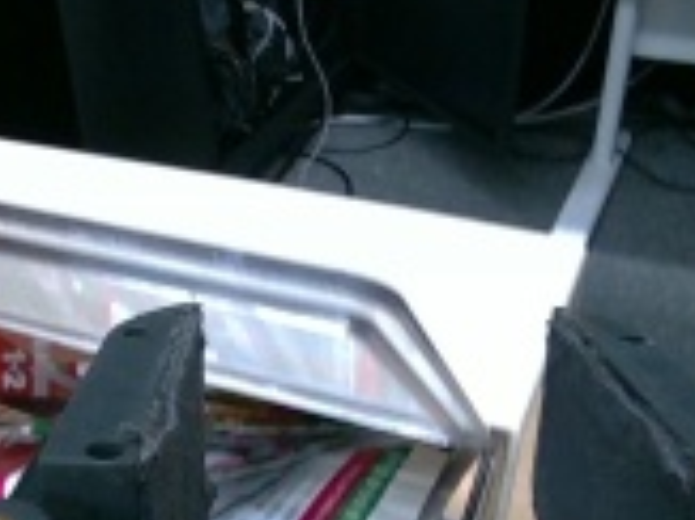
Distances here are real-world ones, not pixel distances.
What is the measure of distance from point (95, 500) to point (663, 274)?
168.2 centimetres

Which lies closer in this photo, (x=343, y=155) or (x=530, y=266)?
(x=530, y=266)

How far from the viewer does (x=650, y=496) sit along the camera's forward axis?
7.9cm

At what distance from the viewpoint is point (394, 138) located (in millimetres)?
2088

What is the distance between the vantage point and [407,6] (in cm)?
187.7

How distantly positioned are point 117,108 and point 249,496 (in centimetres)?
161.7

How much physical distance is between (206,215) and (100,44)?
60.52 inches

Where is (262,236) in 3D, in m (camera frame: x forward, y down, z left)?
(0.223, -0.005, 0.021)

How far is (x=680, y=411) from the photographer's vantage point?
82 millimetres

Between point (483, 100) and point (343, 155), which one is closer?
point (483, 100)

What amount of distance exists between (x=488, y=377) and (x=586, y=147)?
1905mm

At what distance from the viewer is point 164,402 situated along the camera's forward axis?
0.082 metres

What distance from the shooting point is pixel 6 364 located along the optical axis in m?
0.266

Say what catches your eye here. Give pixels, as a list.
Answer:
- clear lid (40, 249)

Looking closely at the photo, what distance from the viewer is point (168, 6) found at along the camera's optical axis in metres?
1.616

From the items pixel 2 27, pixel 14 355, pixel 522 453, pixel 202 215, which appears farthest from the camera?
pixel 2 27

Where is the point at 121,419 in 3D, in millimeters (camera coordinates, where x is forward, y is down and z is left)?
(78, 14, 19)

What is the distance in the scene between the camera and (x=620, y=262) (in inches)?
66.56
